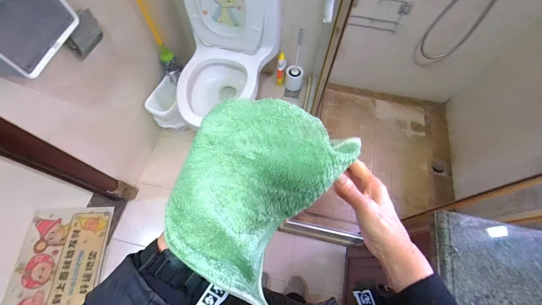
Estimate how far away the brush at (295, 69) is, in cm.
146.2
